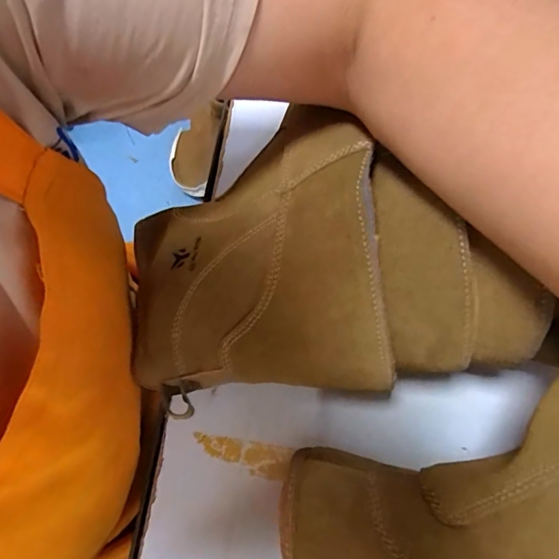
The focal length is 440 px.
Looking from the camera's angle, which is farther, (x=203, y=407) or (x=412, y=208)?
(x=203, y=407)

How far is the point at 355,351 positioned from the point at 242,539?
150 mm

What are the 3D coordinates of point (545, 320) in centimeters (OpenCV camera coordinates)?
(12.1, 1.8, 20.4)

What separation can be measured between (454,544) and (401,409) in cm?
11.4

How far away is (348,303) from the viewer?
0.21m

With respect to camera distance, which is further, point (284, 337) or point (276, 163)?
point (276, 163)

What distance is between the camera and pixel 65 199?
8.87 inches

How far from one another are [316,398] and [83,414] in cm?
14.8

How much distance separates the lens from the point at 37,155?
0.20 metres

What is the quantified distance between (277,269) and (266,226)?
0.079 ft

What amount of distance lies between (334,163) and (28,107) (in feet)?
0.46

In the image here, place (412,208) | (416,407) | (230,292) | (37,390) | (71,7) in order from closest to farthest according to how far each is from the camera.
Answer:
(71,7) → (37,390) → (412,208) → (230,292) → (416,407)

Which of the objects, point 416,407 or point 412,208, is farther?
point 416,407

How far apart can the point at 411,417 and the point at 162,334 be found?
0.17 metres

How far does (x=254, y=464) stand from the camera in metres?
0.29

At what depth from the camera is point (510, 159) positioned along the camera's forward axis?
0.496 ft

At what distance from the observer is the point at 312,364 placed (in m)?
0.23

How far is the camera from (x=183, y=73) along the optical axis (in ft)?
0.60

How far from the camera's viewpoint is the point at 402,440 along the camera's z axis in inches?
11.67

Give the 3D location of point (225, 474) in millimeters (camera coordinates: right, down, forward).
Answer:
(-35, 125, 286)

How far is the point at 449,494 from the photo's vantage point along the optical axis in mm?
201

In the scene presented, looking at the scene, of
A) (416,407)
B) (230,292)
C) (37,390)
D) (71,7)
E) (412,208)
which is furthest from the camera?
(416,407)

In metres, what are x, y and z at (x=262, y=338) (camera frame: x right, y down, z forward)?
(-0.009, 0.031, 0.229)
